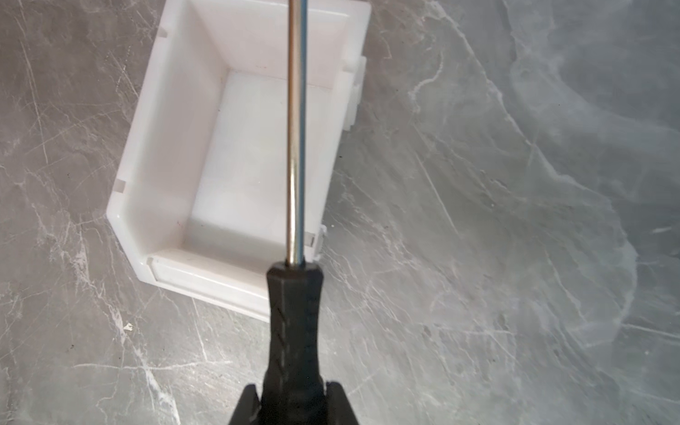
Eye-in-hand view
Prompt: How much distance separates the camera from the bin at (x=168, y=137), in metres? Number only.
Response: 0.197

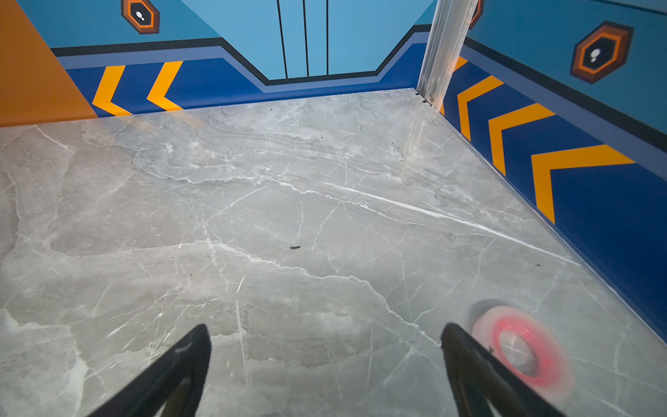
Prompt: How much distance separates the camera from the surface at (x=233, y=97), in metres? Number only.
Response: 0.420

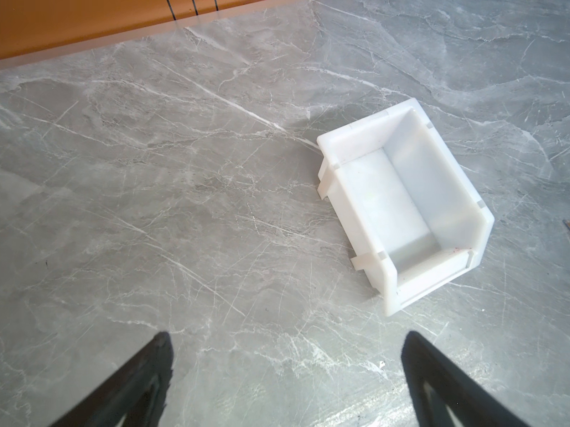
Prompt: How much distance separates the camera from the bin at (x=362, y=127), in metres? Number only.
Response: 0.245

